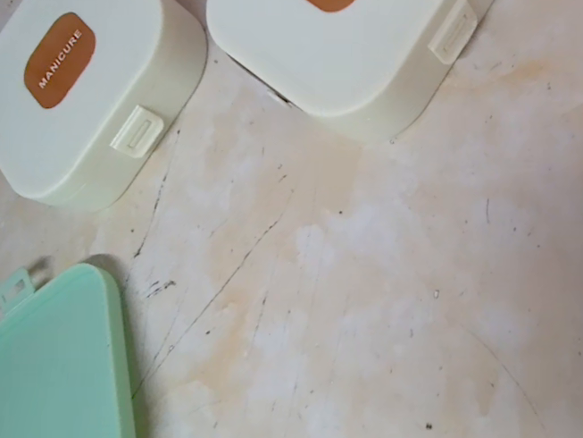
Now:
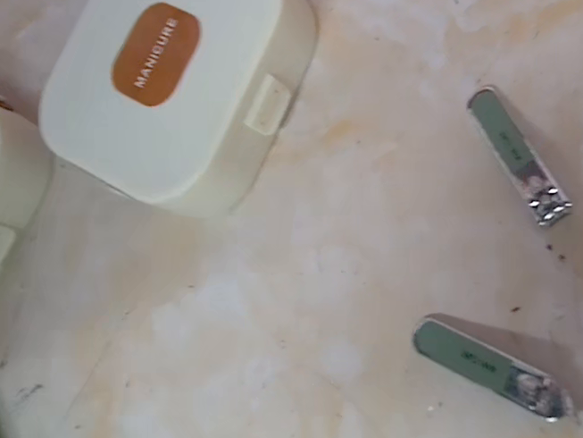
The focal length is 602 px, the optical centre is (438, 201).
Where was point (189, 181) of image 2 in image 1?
[362, 102]
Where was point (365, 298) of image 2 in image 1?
[538, 263]
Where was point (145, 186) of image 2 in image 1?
[313, 97]
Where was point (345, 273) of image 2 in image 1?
[517, 231]
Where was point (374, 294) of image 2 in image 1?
[550, 261]
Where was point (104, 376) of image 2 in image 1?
[239, 287]
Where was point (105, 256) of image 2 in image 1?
[251, 164]
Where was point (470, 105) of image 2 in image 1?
out of view
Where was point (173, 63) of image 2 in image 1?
out of view
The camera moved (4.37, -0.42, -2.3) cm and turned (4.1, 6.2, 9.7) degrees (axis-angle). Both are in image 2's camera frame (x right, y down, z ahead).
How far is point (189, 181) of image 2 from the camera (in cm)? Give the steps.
Match in image 1: (362, 102)
Lens distortion: small, but non-square pixels can throw off triangulation
Depth by eye ~ 23.6 cm
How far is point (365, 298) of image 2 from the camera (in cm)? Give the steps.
Match in image 1: (538, 263)
Lens distortion: small, but non-square pixels can throw off triangulation
Depth by eye ~ 22.9 cm
